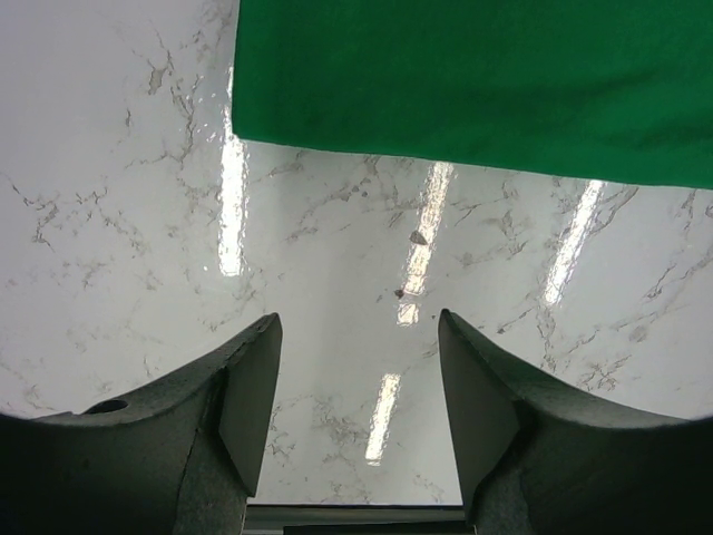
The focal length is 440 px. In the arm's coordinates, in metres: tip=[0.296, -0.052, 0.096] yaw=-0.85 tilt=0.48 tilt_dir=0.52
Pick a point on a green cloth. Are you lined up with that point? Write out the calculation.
Green cloth: pixel (570, 88)
Going straight down, the gripper lands at: (342, 239)
Offset right in the image ≈ 0.109 m
Offset up in the image ≈ 0.074 m
Image right, in the arm's axes = (cos(yaw), sin(yaw)) = (cos(-0.85), sin(-0.85)) = (0.660, -0.751)
Image up, in the arm's axes = (-sin(yaw), cos(yaw)) = (0.751, 0.660)
Move = offset right · image right + offset up · image up = 0.109 · (0.660, -0.751) + 0.074 · (0.751, 0.660) = (0.128, -0.033) m
Target = tip + move = (0.296, -0.052) + (0.128, -0.033) = (0.424, -0.085) m
Distance to move = √(0.128² + (-0.033)²) = 0.132 m
Lined up (within 0.02 m)? 0.132 ≥ 0.02, so no
